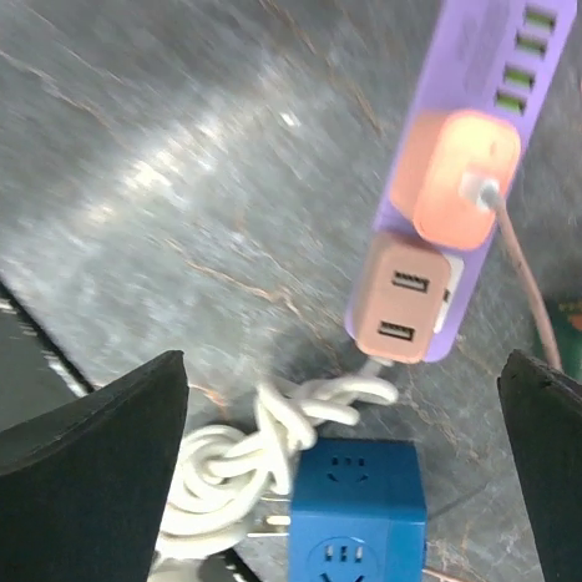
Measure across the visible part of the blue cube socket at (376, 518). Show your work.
True size: about 5.6 cm
Edge pixels: (292, 518), (425, 518)
Apparent size = 425 - 292 = 133 px
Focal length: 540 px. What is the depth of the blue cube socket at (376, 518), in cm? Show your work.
Distance = focal length * true size / apparent size = 540 * 5.6 / 133 = 22.7 cm
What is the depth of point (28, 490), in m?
0.08
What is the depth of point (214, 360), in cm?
27.2
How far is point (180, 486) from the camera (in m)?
0.24
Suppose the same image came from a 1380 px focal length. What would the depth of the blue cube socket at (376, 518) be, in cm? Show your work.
Distance = focal length * true size / apparent size = 1380 * 5.6 / 133 = 58.1 cm
